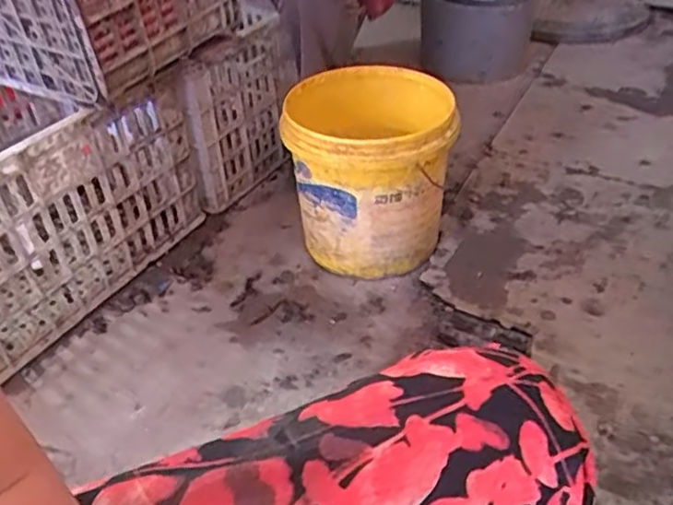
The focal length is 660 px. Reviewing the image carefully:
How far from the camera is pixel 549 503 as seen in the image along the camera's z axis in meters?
0.311

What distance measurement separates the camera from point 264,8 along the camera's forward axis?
1305mm

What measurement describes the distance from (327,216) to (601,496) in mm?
552

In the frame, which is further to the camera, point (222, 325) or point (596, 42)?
point (596, 42)

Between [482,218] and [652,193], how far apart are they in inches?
12.05

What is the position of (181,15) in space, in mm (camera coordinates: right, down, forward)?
(-242, -369, 1027)

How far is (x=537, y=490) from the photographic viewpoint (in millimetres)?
303

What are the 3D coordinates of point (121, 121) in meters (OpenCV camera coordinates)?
(-0.334, -0.204, 1.024)

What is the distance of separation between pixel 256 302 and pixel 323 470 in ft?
2.564

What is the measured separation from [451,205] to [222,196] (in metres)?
0.450

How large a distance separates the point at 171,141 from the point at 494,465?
96.2cm

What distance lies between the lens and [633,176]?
1258 millimetres

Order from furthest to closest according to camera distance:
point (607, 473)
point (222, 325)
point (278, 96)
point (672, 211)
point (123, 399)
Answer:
1. point (278, 96)
2. point (672, 211)
3. point (222, 325)
4. point (123, 399)
5. point (607, 473)

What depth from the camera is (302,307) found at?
106.6cm

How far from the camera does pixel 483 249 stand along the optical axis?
3.854 feet

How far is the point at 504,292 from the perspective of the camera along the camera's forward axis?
1027 mm

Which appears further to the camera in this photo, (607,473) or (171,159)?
(171,159)

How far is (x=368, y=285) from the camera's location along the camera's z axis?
1102 millimetres

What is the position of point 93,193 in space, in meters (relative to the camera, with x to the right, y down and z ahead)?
(-0.373, -0.090, 1.013)

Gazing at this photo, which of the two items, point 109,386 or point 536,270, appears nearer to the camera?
point 109,386

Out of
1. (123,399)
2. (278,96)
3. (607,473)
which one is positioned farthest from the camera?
(278,96)

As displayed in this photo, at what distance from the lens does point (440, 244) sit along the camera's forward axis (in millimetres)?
1151

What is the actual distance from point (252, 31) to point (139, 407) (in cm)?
81.4
